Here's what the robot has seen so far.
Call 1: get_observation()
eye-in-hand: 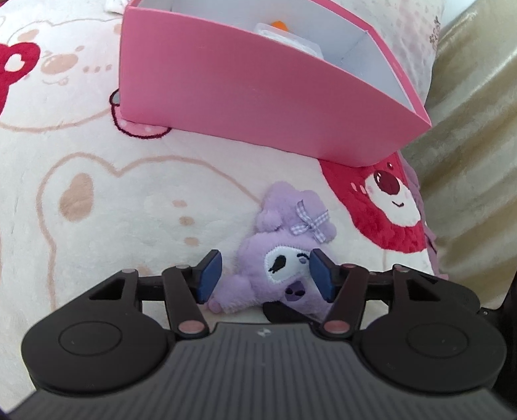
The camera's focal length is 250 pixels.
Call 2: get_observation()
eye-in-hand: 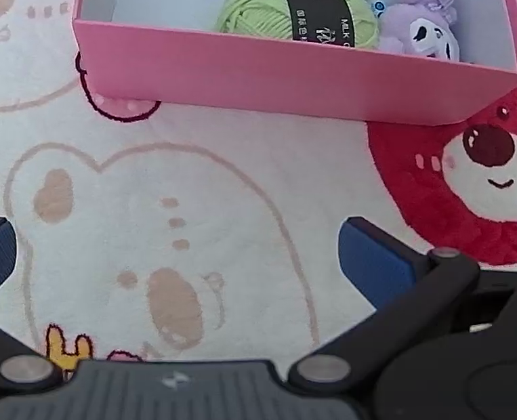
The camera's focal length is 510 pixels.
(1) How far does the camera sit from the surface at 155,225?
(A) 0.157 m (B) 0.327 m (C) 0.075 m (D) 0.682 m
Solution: B
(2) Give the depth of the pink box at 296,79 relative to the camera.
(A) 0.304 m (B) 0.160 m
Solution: A
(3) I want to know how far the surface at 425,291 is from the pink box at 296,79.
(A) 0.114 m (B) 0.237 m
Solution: B
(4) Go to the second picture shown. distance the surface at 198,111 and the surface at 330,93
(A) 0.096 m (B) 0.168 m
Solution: A
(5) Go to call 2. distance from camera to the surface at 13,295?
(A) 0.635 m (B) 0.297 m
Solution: B
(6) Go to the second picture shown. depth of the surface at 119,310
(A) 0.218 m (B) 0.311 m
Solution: B
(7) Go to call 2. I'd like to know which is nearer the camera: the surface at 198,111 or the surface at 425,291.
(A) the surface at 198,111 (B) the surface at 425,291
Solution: B
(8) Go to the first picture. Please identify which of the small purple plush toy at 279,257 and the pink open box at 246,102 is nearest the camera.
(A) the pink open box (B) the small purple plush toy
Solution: B
